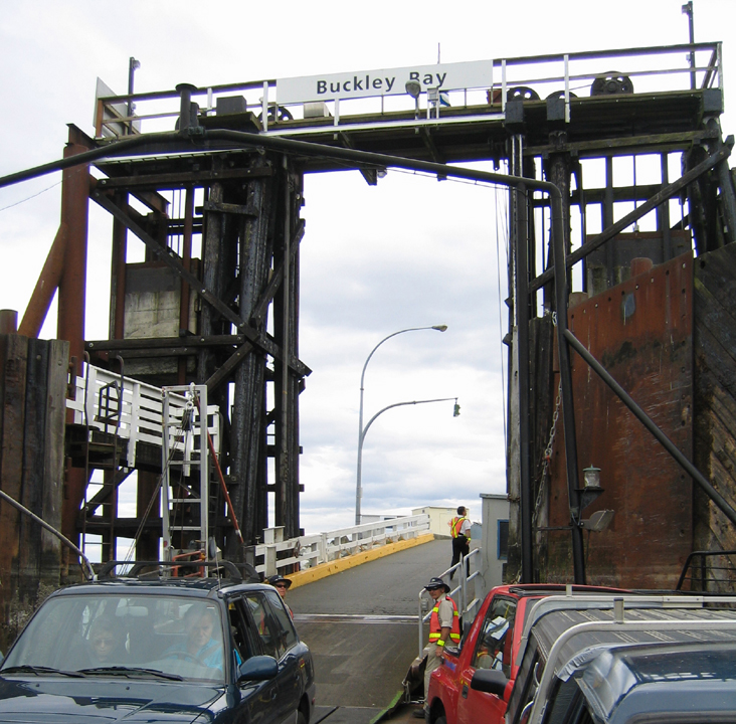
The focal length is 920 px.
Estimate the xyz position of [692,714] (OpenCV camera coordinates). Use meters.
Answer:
(0.85, 0.93, 2.43)

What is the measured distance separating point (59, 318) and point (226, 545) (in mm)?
6251

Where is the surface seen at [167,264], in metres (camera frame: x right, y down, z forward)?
(-5.02, -2.43, 23.09)

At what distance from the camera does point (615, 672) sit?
2.71 meters

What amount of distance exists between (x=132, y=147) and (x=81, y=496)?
9.33 metres

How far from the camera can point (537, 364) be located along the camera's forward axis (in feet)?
51.8

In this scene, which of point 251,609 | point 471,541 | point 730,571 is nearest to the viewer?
point 251,609

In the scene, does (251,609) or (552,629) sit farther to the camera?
(251,609)

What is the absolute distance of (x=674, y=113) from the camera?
20578 millimetres

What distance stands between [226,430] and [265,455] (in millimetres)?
1215

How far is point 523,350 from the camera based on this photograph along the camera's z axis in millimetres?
11391

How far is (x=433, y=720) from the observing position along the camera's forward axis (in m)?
7.99

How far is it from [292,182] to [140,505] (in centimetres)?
893

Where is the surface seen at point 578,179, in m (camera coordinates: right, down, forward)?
(4.94, -4.28, 21.66)

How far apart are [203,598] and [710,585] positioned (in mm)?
6694

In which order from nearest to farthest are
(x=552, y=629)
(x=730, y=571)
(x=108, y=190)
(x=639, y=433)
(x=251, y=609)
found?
(x=552, y=629) < (x=251, y=609) < (x=730, y=571) < (x=639, y=433) < (x=108, y=190)

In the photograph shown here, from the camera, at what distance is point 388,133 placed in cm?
2167

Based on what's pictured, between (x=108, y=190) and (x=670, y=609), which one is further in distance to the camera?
(x=108, y=190)

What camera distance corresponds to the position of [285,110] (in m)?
22.8

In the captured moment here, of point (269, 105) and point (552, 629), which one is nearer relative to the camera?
point (552, 629)

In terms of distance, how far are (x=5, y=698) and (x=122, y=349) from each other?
17.6 metres

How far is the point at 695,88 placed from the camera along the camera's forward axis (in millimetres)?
20141

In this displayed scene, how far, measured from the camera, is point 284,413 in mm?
22516
